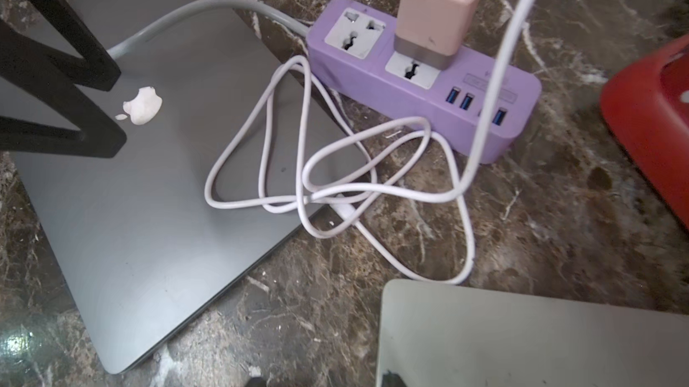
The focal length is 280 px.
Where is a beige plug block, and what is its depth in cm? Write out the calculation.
Position in the image: (437, 5)
Edge pixels: (400, 1), (468, 28)
Apparent size = √((468 − 400)² + (28 − 1)²) = 73 px
Actual size ≈ 4.2 cm
Depth = focal length × actual size / apparent size = 280 × 4.2 / 73 = 16.1 cm
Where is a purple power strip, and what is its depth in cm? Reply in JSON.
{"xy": [359, 78], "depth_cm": 20.1}
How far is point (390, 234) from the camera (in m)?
0.195
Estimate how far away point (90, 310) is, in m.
0.185
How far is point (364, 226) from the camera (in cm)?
19.9
